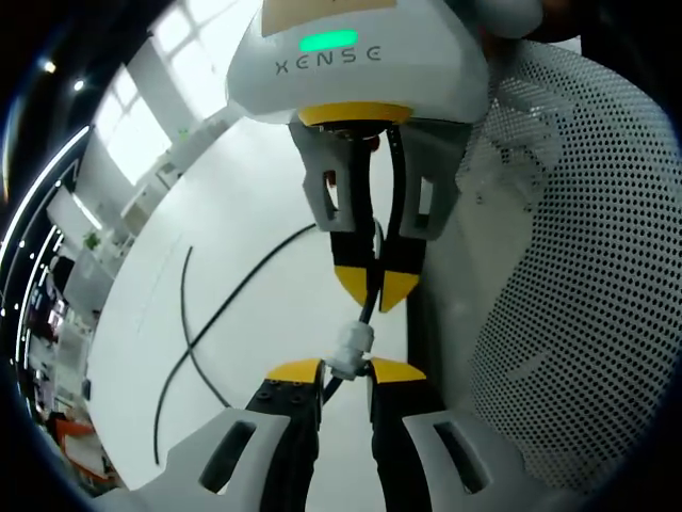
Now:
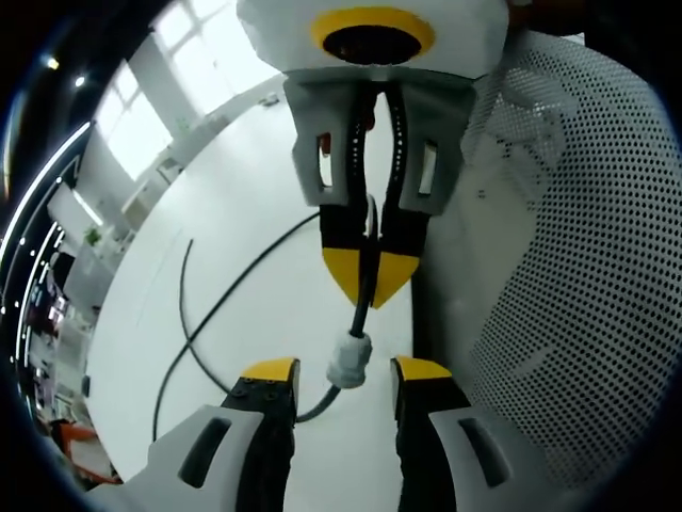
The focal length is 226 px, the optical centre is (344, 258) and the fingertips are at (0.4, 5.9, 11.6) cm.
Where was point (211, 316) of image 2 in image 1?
[212, 323]
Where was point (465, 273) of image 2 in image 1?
[462, 279]
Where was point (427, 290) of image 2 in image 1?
[425, 296]
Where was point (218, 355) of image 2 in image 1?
[221, 362]
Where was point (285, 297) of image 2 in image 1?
[286, 302]
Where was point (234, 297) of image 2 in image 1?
[235, 304]
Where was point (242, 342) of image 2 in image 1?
[243, 349]
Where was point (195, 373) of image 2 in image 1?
[195, 380]
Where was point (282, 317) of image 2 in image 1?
[283, 323]
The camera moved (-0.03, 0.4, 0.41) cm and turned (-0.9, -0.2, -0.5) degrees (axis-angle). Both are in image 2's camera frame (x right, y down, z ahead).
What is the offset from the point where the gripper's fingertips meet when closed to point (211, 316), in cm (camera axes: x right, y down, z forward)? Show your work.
In image 1: (212, 323)
Lens distortion: too large to triangulate
Estimated depth ≈ 28.1 cm
Right of the camera ≈ -19.4 cm
Down from the camera ≈ 8.4 cm
Offset = (right, down, depth) − fingertips = (-19.4, 8.4, 28.1) − (0.4, 5.9, 11.6) = (-19.8, 2.5, 16.5) cm
Between the fingers? no
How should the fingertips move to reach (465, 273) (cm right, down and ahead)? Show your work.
In image 1: (462, 279)
Lens distortion: small
With the camera's turn undone = (462, 279) rotated by (0.9, 0.2, 0.5) degrees = (463, 276)
Disparity in y = 276 − 273 = 3 px, too small to triangulate
Estimated depth ≈ 20.7 cm
Right of the camera ≈ 12.3 cm
Down from the camera ≈ 1.5 cm
Offset = (right, down, depth) − fingertips = (12.3, 1.5, 20.7) − (0.4, 5.9, 11.6) = (11.9, -4.4, 9.1) cm
Between the fingers? no
